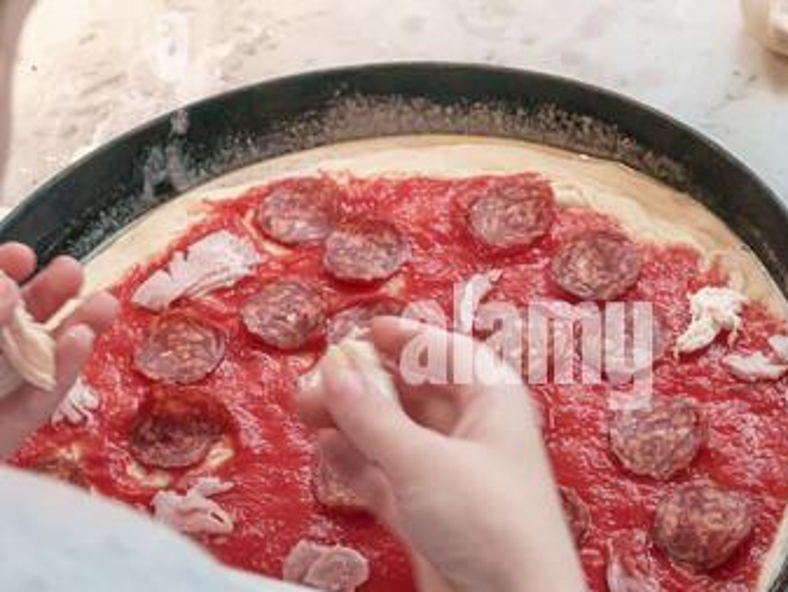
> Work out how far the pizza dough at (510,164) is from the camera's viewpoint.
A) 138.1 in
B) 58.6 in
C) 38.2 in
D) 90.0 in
C) 38.2 in
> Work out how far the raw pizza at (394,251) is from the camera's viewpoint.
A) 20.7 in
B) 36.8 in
B) 36.8 in
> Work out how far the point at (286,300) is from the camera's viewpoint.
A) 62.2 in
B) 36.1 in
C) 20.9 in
B) 36.1 in
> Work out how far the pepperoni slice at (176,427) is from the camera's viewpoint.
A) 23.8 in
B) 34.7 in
B) 34.7 in
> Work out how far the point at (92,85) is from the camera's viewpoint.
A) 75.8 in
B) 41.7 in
B) 41.7 in
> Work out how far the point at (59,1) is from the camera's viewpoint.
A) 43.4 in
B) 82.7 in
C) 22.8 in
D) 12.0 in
A) 43.4 in
